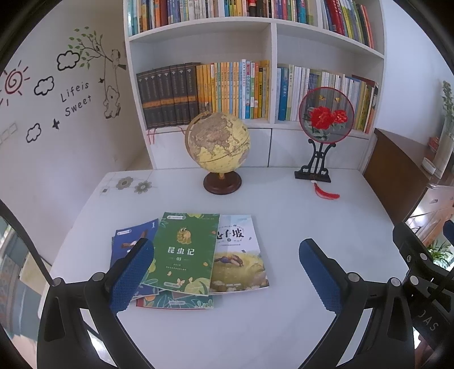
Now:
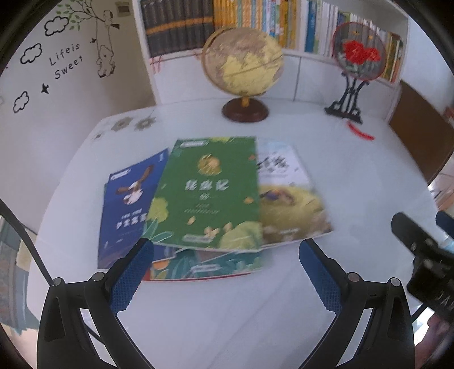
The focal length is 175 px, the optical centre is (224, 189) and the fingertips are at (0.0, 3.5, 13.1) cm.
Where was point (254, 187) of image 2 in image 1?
[211, 255]
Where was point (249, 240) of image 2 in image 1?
[202, 289]
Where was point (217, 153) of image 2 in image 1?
[190, 227]
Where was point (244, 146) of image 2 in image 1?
[210, 221]
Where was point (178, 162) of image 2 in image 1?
[164, 232]
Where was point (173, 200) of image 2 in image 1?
[159, 259]
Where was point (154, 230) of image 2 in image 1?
[147, 277]
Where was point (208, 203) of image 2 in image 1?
[180, 263]
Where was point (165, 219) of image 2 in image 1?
[153, 271]
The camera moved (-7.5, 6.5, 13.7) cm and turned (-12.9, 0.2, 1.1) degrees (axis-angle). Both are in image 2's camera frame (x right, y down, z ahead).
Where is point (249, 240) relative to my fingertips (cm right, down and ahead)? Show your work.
Match in image 1: (202, 289)
Lens distortion: too large to triangulate
Depth ≈ 21.1 cm
Right of the camera ≈ 3.1 cm
Down from the camera ≈ 6.4 cm
Offset = (right, down, depth) - fingertips = (3.1, 6.4, 21.1) - (0.0, 3.5, 13.1) = (3.1, 2.9, 8.0) cm
Between the fingers? no
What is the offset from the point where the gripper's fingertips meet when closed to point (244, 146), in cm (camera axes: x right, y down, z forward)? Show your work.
Match in image 1: (210, 221)
Lens distortion: too large to triangulate
Depth ≈ 31.7 cm
Right of the camera ≈ 3.7 cm
Down from the camera ≈ -8.1 cm
Offset = (right, down, depth) - fingertips = (3.7, -8.1, 31.7) - (0.0, 3.5, 13.1) = (3.7, -11.6, 18.6) cm
Between the fingers? no
